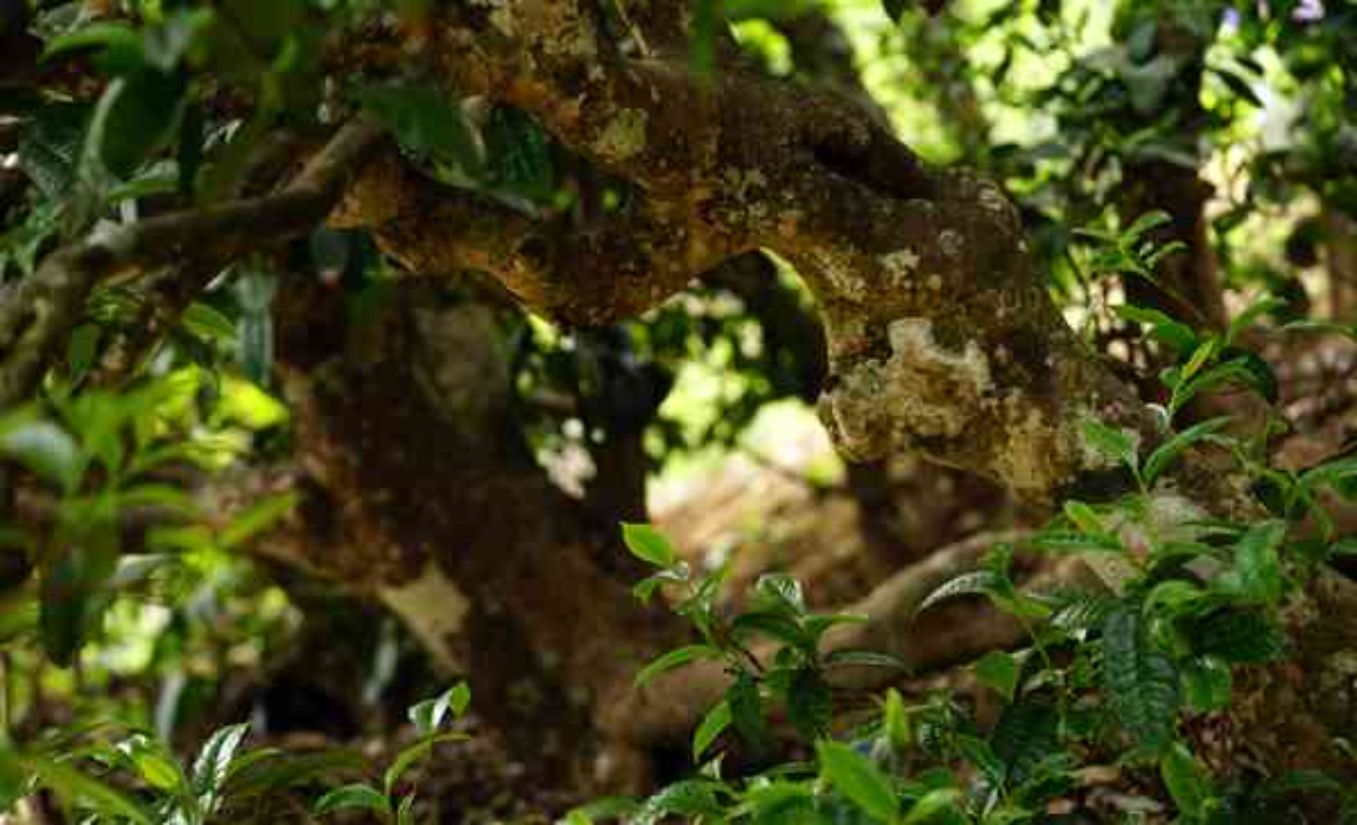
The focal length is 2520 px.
Edge to edge, the green leaf at (1138, 681) spans 0.05 m.
Between the green leaf at (1138, 681) and the knot on branch at (905, 394), the object deeper in the scene is the knot on branch.
Measured end to end, the knot on branch at (905, 394) is approximately 0.13 m.
A string stretched from the green leaf at (1138, 681) to the knot on branch at (905, 394) would measure 0.37 m.
